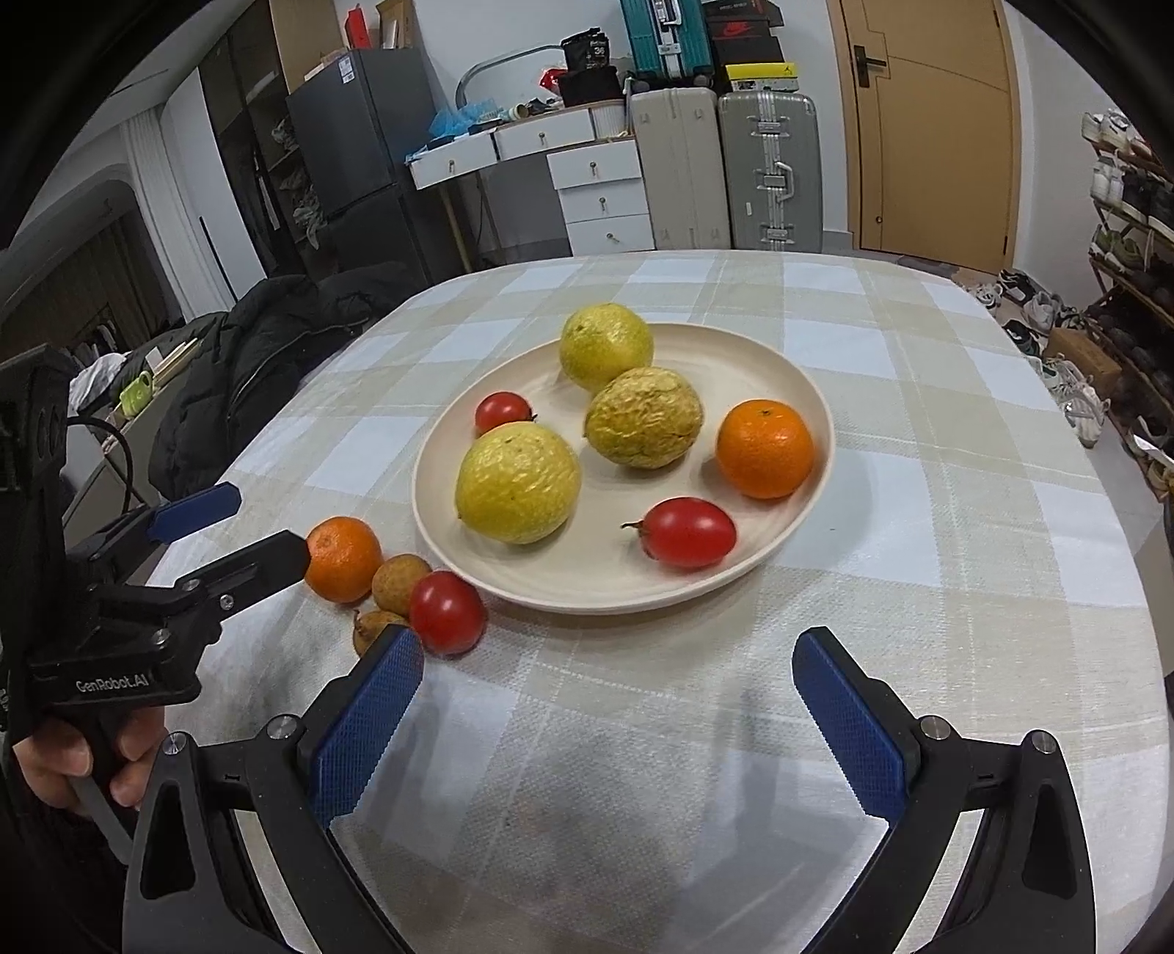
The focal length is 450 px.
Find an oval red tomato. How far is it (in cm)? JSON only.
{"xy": [499, 409], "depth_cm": 22.5}
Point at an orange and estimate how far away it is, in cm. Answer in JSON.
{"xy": [764, 439], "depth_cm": 16.5}
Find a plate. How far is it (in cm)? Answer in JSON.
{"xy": [593, 568], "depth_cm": 17.8}
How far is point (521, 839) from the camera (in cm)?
11.3
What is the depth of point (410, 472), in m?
0.244
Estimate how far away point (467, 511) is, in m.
0.168
